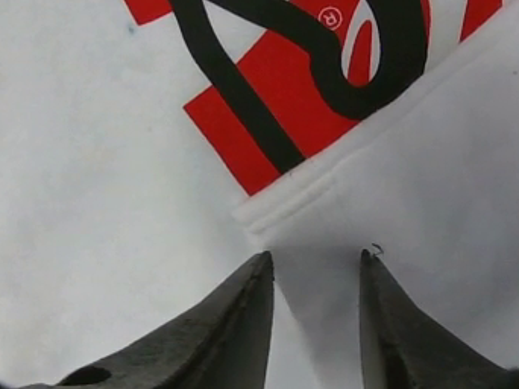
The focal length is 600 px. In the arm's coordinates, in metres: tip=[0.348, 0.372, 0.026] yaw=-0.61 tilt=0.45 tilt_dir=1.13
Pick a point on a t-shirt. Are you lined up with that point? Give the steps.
T-shirt: at (138, 64)
Spot straight below the gripper: (316, 257)
Gap right in the image ≈ -0.039 m
Gap up in the image ≈ 0.051 m
Image right, in the arm's axes = (cos(yaw), sin(yaw)) = (cos(-0.61), sin(-0.61)) = (0.820, -0.573)
Image up, in the arm's axes = (-sin(yaw), cos(yaw)) = (0.573, 0.820)
Move = gap right · image right + gap up · image up = -0.039 · (0.820, -0.573) + 0.051 · (0.573, 0.820) = (-0.003, 0.064) m
New position = tip + move = (0.348, 0.372) + (-0.003, 0.064) = (0.345, 0.436) m
Distance to move = √((-0.003)² + 0.064²) = 0.064 m
Lined up (within 0.02 m)? 0.064 ≥ 0.02, so no
